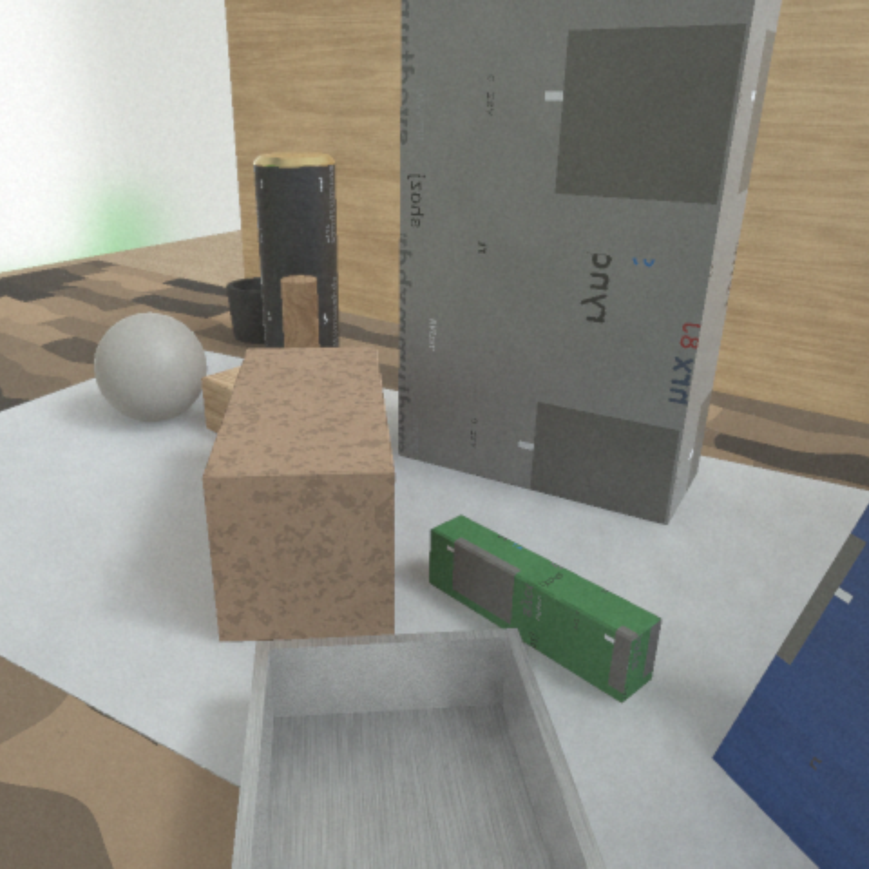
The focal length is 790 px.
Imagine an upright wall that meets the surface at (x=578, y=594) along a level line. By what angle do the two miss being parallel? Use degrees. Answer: 89 deg
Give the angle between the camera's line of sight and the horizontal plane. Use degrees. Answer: 24 deg
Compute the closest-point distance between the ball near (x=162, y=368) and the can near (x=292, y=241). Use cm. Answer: 8.6 cm
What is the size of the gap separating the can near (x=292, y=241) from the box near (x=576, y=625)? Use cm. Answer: 26.5 cm
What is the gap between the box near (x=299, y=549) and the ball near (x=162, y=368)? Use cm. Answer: 6.8 cm
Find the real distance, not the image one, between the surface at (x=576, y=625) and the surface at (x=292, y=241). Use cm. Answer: 34.0 cm
